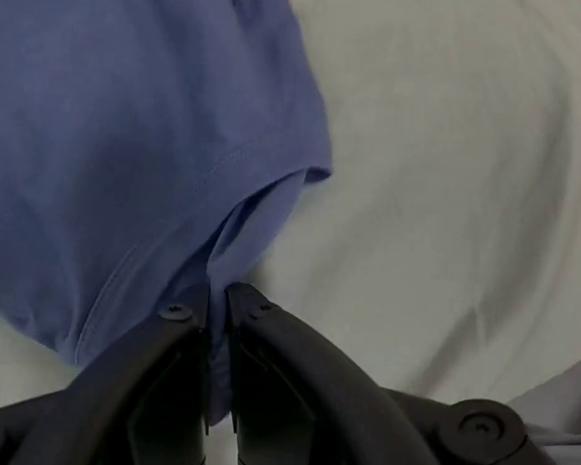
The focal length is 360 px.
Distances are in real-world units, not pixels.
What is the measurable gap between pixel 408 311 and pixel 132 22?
0.685ft

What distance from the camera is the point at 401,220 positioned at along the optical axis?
0.16 m

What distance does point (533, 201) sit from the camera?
0.17m

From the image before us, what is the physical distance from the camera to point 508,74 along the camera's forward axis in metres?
0.20

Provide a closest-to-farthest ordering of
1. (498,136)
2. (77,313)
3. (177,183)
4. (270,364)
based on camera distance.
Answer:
(270,364), (77,313), (177,183), (498,136)

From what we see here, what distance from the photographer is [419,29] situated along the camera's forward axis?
203 millimetres

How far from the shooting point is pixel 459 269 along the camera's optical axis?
159mm

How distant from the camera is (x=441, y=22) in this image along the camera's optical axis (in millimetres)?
208

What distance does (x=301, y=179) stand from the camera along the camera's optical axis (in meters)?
0.16

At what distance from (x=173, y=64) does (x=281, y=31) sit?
0.07m

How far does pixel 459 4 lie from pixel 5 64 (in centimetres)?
32.9

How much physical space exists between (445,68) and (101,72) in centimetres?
20.6

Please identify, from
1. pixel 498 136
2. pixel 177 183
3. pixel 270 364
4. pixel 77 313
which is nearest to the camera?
pixel 270 364

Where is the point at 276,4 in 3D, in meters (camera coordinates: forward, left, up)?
(0.180, 0.004, 0.133)

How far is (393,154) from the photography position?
0.17 metres

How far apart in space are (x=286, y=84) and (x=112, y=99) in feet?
0.29

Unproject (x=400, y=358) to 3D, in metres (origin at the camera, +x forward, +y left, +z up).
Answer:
(0.145, -0.047, -0.055)

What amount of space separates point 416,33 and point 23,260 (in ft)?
0.85

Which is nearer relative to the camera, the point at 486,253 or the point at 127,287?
the point at 127,287

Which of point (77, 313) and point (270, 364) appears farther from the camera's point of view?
point (77, 313)

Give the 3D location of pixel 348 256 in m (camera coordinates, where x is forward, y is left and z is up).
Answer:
(0.155, -0.025, -0.011)

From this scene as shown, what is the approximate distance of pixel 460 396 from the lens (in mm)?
143
